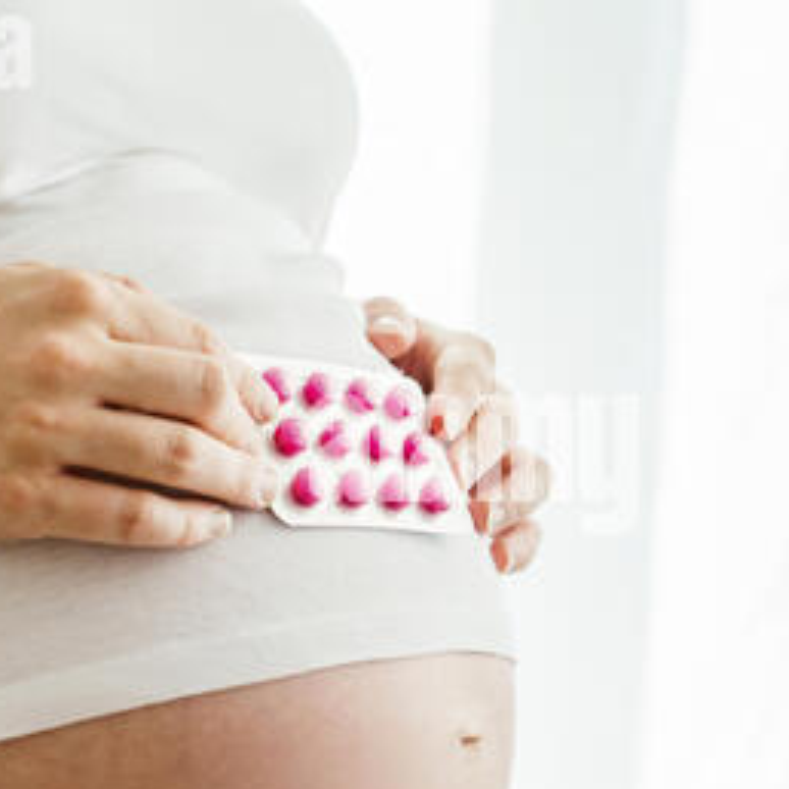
Operator: How far does the camera sit from the blister pack of pills? [m] Answer in JSON.
Robot: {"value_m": 0.64}
Operator: How long is the blister pack of pills physically? [m] Answer in JSON.
Robot: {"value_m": 0.10}
Operator: Does the width of the blister pack of pills exceed 0.03 m? Answer in JSON.
Robot: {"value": true}
